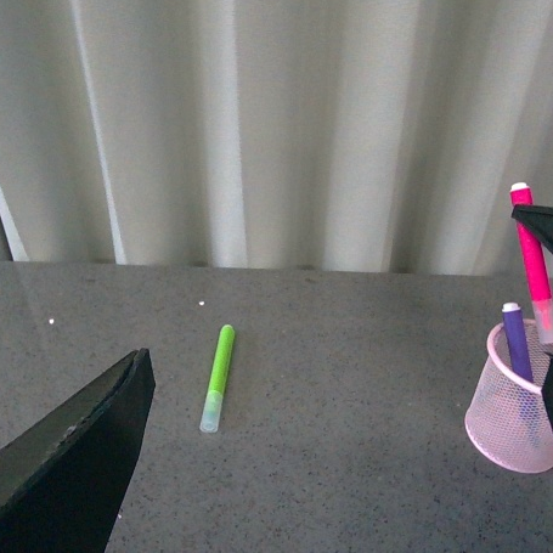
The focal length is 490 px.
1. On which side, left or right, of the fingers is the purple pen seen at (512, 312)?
Right, judging by the image.
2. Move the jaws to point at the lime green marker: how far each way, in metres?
That's 0.087 m left and 0.256 m down.
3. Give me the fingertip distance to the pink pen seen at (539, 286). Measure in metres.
I'd put it at 0.299 m.
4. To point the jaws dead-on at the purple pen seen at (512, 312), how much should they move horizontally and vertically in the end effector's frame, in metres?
Shift 0.165 m right and 0.160 m down.
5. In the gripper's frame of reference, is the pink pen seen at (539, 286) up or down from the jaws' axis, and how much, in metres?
Move the gripper 0.118 m down.
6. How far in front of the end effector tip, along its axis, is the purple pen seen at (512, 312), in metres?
Roughly 0.246 m ahead of the tips.
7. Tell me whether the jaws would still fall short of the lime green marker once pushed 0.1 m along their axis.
Yes.
